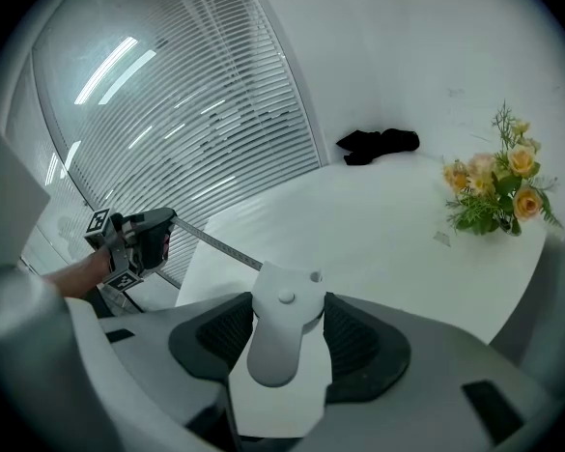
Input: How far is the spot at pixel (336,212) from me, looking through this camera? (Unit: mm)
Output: Approximately 307 millimetres
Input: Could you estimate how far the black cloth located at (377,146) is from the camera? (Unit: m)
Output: Approximately 0.427 metres
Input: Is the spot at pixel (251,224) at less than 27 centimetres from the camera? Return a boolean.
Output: False
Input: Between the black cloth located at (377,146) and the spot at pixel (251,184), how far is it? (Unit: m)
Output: Approximately 0.495 metres
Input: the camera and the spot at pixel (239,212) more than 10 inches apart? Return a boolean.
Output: True
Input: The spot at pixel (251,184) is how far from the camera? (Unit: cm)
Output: Approximately 55.3 centimetres
